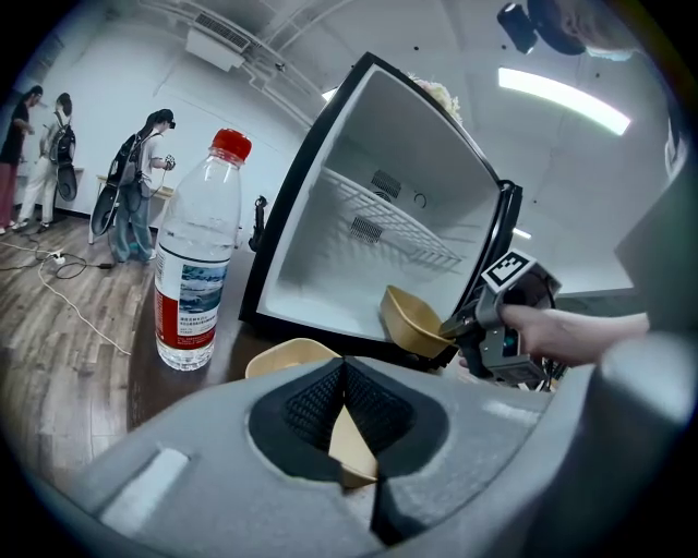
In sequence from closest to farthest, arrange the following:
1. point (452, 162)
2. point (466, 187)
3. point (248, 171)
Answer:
point (452, 162) → point (466, 187) → point (248, 171)

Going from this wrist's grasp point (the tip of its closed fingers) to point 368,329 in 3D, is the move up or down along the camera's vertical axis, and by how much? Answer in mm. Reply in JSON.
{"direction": "down", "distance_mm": 46}

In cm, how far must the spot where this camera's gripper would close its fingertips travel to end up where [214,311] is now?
13.4

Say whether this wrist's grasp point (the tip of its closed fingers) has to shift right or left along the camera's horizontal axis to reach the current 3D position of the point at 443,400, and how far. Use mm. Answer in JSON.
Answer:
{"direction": "right", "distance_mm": 34}

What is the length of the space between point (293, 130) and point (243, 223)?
196.2cm

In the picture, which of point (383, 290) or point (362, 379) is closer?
point (362, 379)

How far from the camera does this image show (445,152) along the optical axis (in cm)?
27.0

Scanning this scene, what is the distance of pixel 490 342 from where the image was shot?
15.1cm

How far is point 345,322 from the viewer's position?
28.7cm

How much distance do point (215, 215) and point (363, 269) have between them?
40.7cm

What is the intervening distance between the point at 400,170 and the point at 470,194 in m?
0.199

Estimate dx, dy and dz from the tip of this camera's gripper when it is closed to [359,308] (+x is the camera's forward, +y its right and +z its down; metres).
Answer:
(0.269, 0.025, 0.022)

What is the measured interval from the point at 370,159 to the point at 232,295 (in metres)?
0.468

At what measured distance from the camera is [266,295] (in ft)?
0.692

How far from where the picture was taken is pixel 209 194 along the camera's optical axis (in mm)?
94

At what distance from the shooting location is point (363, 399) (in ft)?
0.270

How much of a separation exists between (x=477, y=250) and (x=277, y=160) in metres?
3.286

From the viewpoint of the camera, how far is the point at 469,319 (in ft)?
0.667

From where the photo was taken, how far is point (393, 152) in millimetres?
342

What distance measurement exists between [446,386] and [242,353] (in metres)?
0.227

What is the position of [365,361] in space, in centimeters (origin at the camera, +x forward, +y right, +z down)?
(9.9, 1.3, 5.5)

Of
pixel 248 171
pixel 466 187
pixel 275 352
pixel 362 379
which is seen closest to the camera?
pixel 362 379

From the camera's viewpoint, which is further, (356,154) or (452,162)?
(356,154)

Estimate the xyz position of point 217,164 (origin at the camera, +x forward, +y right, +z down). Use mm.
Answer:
(93, -98, -87)

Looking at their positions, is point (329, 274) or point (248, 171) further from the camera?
point (248, 171)

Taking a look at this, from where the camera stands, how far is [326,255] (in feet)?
1.419

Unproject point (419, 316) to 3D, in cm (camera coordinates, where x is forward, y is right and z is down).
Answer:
(34.8, 16.7, 9.0)
